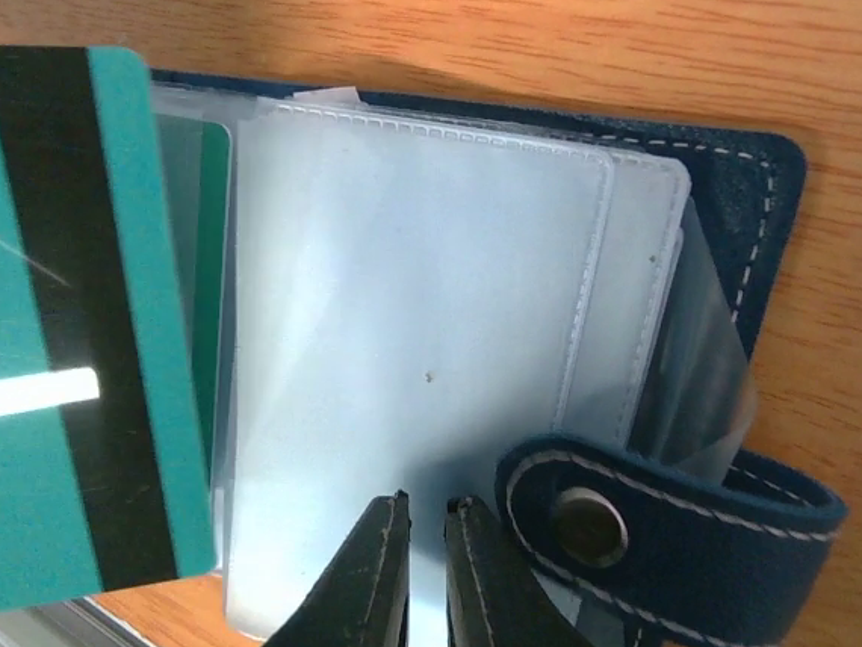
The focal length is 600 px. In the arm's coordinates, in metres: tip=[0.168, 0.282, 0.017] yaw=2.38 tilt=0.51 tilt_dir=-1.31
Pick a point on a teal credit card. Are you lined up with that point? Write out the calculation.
Teal credit card: pixel (76, 489)
Going straight down, the gripper lands at: (427, 528)
Gap right in the picture ≈ -0.047 m
Gap up in the picture ≈ 0.007 m
Picture right, in the arm's axes = (cos(yaw), sin(yaw)) = (cos(2.38), sin(2.38)) = (-0.724, 0.690)
Picture up, in the arm's axes = (-sin(yaw), cos(yaw)) = (-0.690, -0.724)
Move = gap right × picture right + gap up × picture up = -0.047 × (-0.724, 0.690) + 0.007 × (-0.690, -0.724) = (0.029, -0.037) m
Target = tip + move = (0.168, 0.282) + (0.029, -0.037) = (0.197, 0.245) m
Distance to move = √(0.029² + (-0.037)²) = 0.047 m
Lined up (within 0.02 m)? 0.047 ≥ 0.02, so no
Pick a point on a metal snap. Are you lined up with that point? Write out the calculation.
Metal snap: pixel (590, 532)
Going straight down, the gripper lands at: (427, 528)
Gap right in the picture ≈ 0.027 m
Gap up in the picture ≈ 0.012 m
Picture right, in the arm's axes = (cos(yaw), sin(yaw)) = (cos(2.38), sin(2.38)) = (-0.724, 0.690)
Picture up, in the arm's axes = (-sin(yaw), cos(yaw)) = (-0.690, -0.724)
Move = gap right × picture right + gap up × picture up = 0.027 × (-0.724, 0.690) + 0.012 × (-0.690, -0.724) = (-0.028, 0.010) m
Target = tip + move = (0.168, 0.282) + (-0.028, 0.010) = (0.140, 0.292) m
Distance to move = √((-0.028)² + 0.010²) = 0.030 m
Lined up (within 0.02 m)? 0.030 ≥ 0.02, so no
